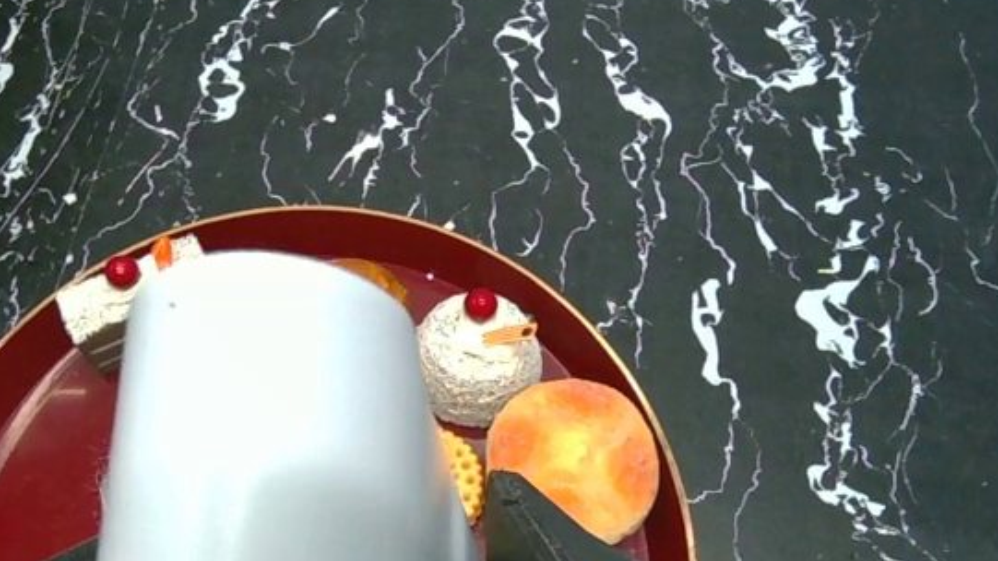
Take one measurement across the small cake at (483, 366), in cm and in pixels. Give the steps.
Physical span: about 4.8 cm
Endpoints: (464, 296), (496, 412)
Apparent span = sqrt((496 - 464)^2 + (412 - 296)^2) = 120 px
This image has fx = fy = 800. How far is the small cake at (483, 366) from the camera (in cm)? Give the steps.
Distance from the camera = focal length * physical span / apparent span = 800 * 4.8 / 120 = 32.0 cm
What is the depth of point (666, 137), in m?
0.395
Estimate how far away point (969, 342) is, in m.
0.343
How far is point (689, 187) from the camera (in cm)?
38.2
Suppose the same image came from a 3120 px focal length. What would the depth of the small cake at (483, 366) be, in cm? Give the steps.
Distance from the camera = focal length * physical span / apparent span = 3120 * 4.8 / 120 = 124.8 cm
